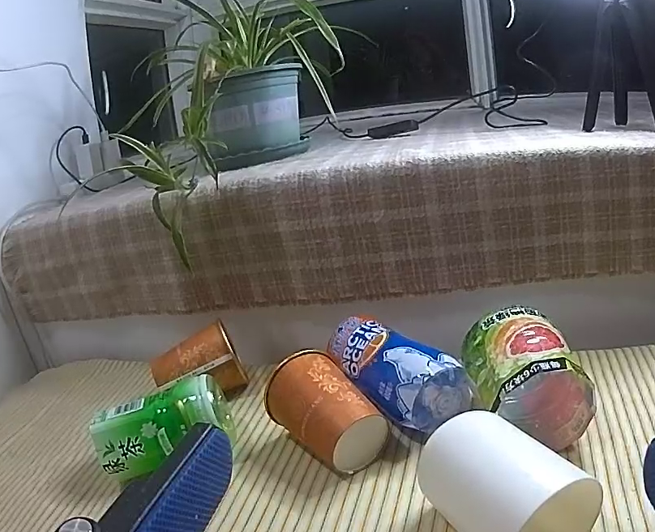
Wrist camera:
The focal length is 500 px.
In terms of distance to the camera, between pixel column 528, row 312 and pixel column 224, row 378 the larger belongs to pixel column 224, row 378.
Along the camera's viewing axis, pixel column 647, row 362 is 15.1 inches out.
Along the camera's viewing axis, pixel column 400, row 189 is 17.6 inches out.
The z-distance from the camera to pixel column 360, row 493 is 12.9 inches.
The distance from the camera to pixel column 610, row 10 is 16.9 inches.
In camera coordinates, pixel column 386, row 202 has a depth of 17.9 inches.
